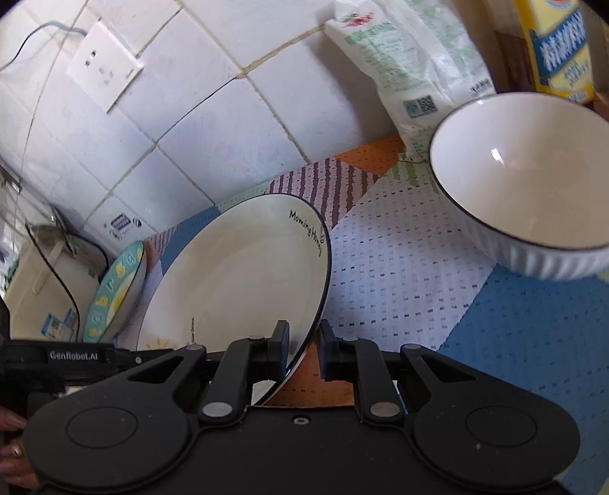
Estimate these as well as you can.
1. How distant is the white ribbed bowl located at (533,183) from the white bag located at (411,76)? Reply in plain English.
Estimated: 10.7 cm.
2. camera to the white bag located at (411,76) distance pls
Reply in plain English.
I'd say 15.2 cm.
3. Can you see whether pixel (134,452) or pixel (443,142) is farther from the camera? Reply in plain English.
Pixel (443,142) is the more distant one.
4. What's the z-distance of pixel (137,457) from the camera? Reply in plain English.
Estimated at 3.7 cm.
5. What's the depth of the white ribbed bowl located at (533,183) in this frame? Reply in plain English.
12.7 cm from the camera.
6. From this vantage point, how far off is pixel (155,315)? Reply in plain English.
Close to 22.7 cm.
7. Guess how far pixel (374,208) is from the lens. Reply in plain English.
That's 21.1 cm.
